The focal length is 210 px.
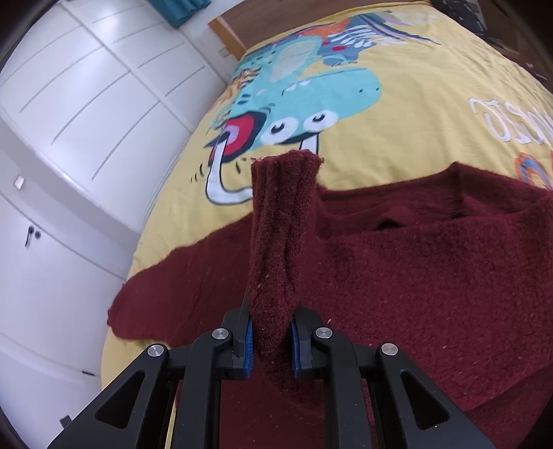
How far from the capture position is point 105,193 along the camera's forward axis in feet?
2.365

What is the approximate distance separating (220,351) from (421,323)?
14.0cm

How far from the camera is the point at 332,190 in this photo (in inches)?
8.99

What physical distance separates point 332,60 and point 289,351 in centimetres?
74.4

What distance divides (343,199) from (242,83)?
0.828 m

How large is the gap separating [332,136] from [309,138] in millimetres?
41

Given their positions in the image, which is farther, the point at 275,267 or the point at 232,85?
the point at 232,85

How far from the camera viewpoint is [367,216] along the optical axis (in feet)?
0.603

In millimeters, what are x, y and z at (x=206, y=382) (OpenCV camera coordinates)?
(-20, 44, 51)

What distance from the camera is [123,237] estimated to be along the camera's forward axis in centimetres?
100.6

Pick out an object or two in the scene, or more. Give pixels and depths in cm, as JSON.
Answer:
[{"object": "dark red knit sweater", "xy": [432, 276], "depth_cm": 13.0}]

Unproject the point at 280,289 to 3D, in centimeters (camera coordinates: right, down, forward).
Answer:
(0.3, 2.2, 8.6)

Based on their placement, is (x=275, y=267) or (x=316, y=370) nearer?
(x=316, y=370)

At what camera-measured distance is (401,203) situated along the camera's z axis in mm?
170

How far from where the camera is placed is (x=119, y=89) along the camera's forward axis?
70.1 cm

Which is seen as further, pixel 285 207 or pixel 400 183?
pixel 400 183

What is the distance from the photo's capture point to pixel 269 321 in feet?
0.274

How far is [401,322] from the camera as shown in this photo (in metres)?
0.129
